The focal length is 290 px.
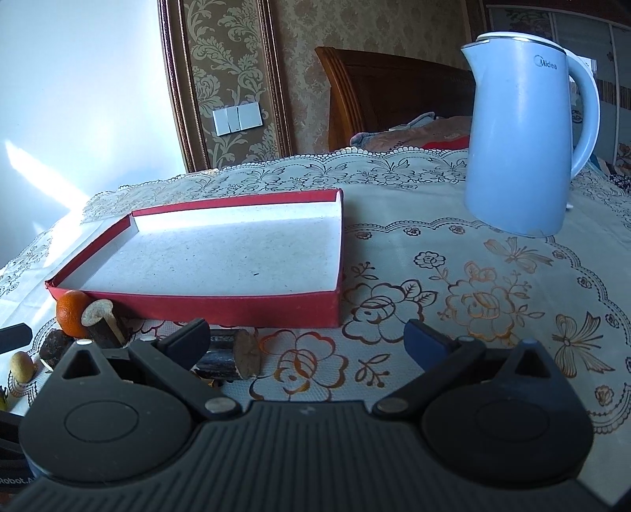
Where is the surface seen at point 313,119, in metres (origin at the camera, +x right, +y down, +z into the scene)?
(0.025, -0.550, 1.156)

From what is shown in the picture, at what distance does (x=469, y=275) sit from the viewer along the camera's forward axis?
22.7 centimetres

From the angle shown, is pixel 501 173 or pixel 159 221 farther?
pixel 159 221

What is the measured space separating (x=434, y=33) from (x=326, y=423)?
2.247 m

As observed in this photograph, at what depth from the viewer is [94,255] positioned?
0.313m

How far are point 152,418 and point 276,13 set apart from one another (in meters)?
1.254

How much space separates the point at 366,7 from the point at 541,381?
1.657 meters

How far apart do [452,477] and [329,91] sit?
1335 mm

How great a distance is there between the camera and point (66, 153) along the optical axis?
65.0 cm

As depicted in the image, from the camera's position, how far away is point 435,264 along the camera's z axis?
0.803ft

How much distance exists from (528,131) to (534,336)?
0.211m

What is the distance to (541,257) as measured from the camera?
22.7 centimetres

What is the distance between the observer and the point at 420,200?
36.4 cm

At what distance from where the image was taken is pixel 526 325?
16.8cm

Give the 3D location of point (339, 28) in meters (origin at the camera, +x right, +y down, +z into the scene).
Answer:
(0.146, -1.013, 1.057)

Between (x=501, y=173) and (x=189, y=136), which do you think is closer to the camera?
(x=501, y=173)

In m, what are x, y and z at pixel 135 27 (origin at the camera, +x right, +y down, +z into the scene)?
(-0.539, -0.696, 0.597)

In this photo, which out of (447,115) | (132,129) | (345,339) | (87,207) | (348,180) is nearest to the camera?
(345,339)

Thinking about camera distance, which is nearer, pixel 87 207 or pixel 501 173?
pixel 501 173

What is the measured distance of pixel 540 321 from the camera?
0.546 ft

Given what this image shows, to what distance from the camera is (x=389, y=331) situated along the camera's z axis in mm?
191

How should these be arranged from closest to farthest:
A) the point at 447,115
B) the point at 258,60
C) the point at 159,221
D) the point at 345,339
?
the point at 345,339 < the point at 159,221 < the point at 258,60 < the point at 447,115

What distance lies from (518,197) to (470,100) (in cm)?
214.8
